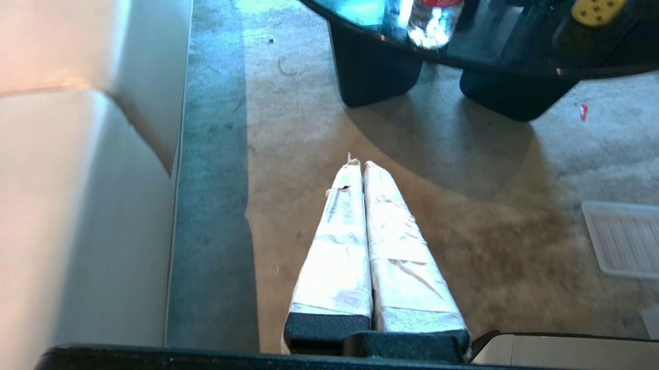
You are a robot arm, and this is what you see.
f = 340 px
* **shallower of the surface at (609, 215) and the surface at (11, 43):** The surface at (11, 43).
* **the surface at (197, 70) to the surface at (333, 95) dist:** 0.450 metres.
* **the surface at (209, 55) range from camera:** 1.099 metres.
